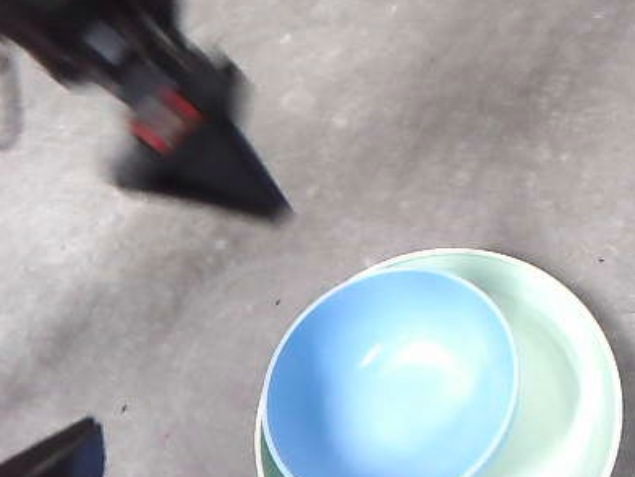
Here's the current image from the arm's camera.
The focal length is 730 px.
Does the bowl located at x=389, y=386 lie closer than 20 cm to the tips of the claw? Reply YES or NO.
NO
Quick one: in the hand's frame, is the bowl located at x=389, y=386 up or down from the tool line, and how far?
14.9 cm down
